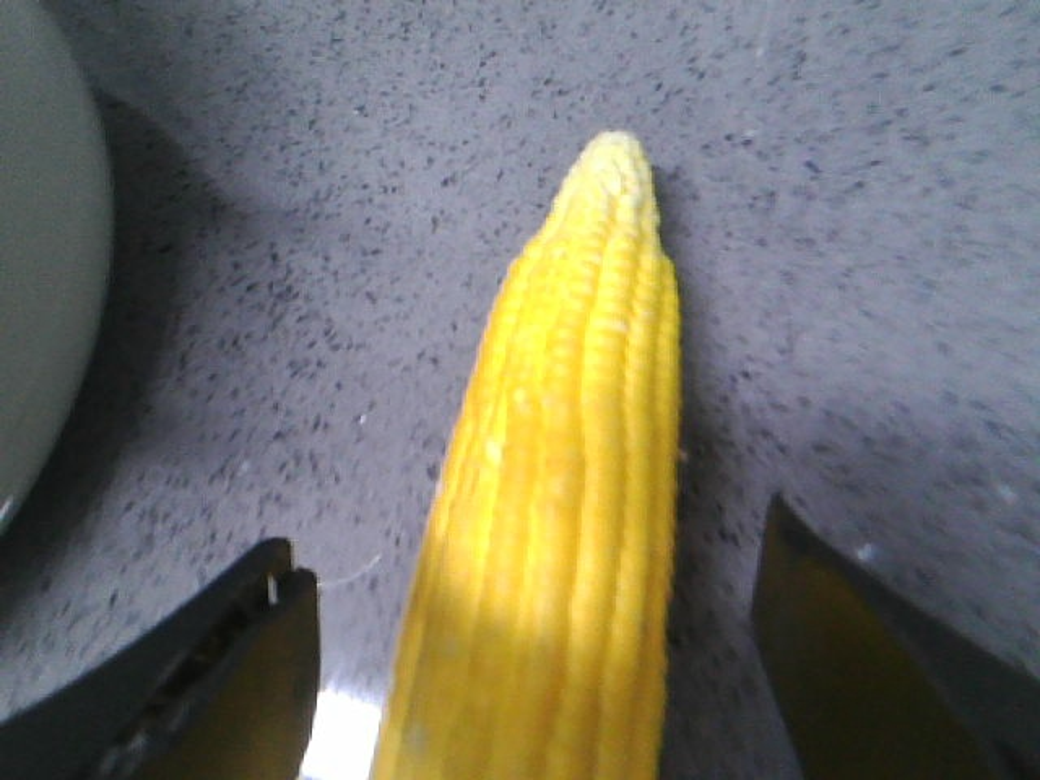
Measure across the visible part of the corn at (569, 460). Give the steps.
Physical size: about 4.6 cm
Endpoints: (447, 452), (677, 467)
Apparent size = sqrt((677 - 447)^2 + (467 - 452)^2) = 230 px
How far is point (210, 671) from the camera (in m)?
0.084
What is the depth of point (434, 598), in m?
0.144
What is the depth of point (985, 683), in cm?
7.3
